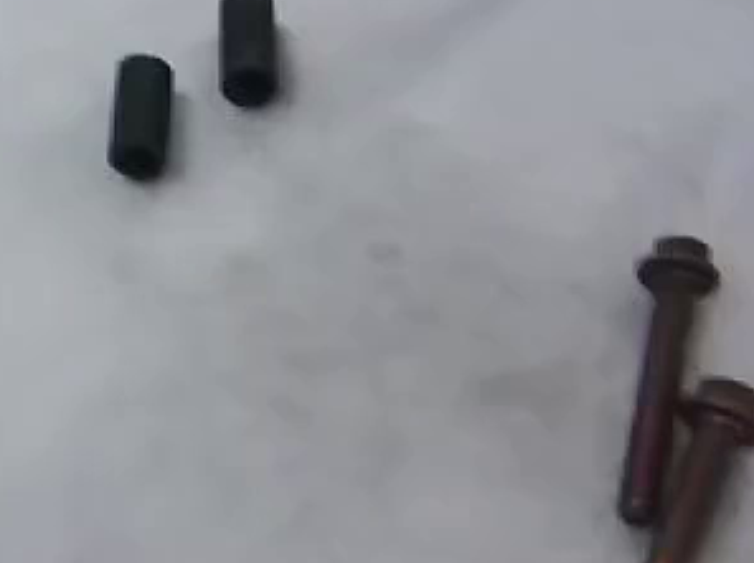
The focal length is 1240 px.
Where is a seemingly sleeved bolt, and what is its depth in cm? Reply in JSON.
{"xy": [681, 272], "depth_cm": 31.5}
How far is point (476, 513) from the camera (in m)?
0.30
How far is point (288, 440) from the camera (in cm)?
31.9
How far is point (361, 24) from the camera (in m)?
0.39
